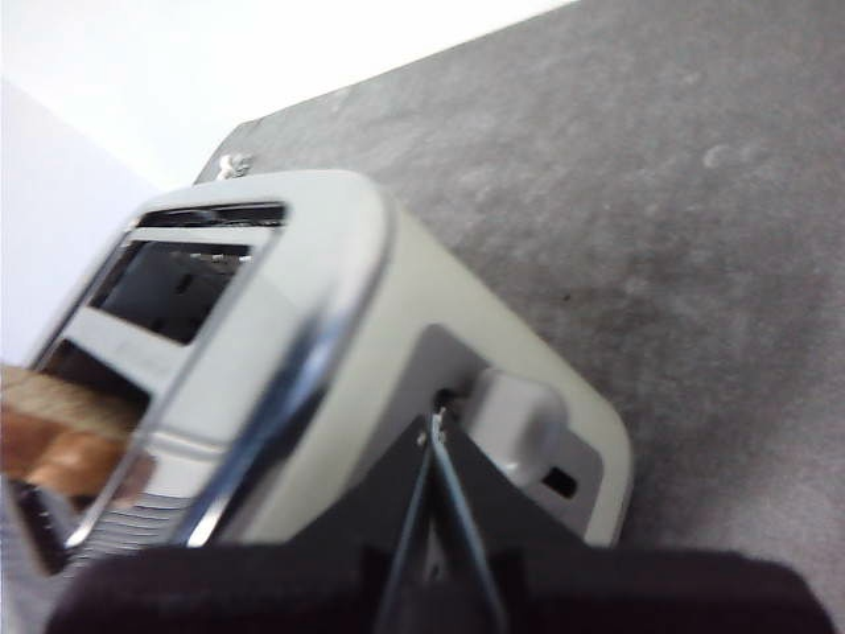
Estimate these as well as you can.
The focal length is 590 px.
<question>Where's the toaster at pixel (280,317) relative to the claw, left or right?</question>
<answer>left</answer>
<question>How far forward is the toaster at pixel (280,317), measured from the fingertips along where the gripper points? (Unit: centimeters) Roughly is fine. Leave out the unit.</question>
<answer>4</answer>
